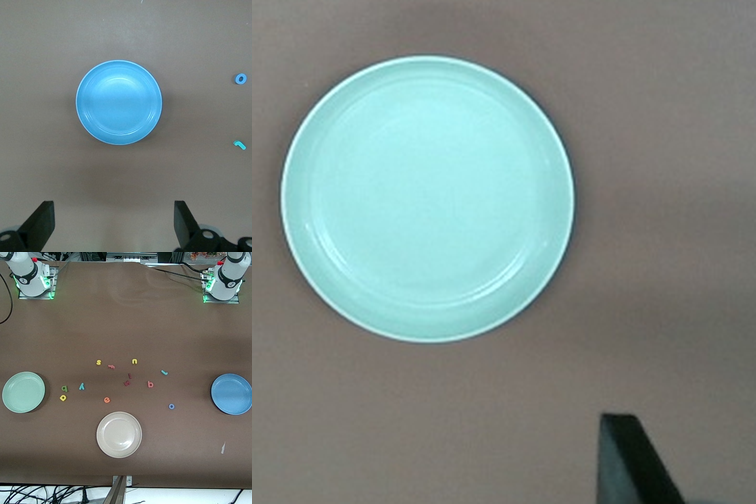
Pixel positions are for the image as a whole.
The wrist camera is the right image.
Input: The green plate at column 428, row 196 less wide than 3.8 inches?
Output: no
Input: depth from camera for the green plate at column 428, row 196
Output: ~20.7 inches
